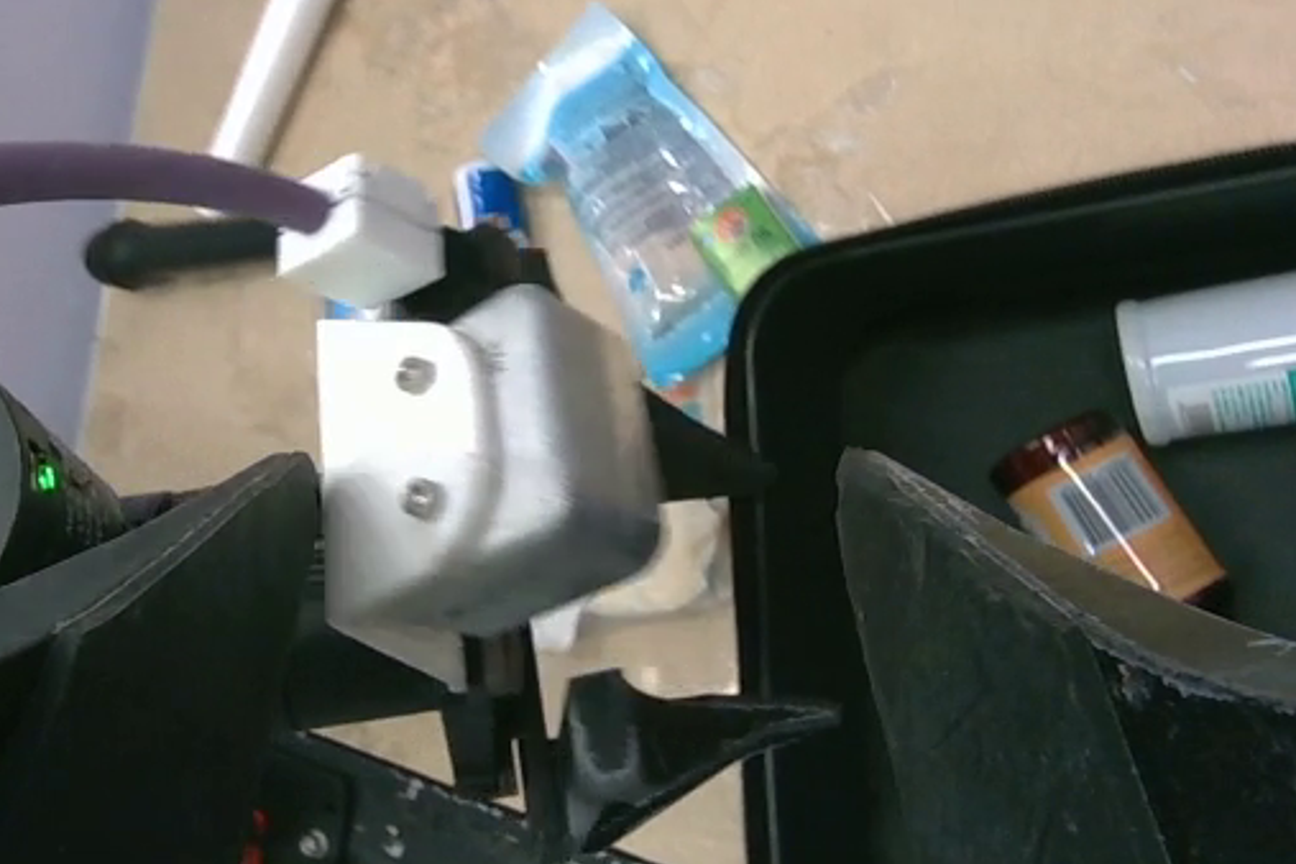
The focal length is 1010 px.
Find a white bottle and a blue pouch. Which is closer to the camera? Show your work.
White bottle: pixel (1279, 351), depth ≈ 28.1 cm
Blue pouch: pixel (601, 123), depth ≈ 46.7 cm
Depths: 28.1 < 46.7
Answer: white bottle
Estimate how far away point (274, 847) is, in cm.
53.4
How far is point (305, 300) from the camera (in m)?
0.601
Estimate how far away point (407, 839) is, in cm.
49.2
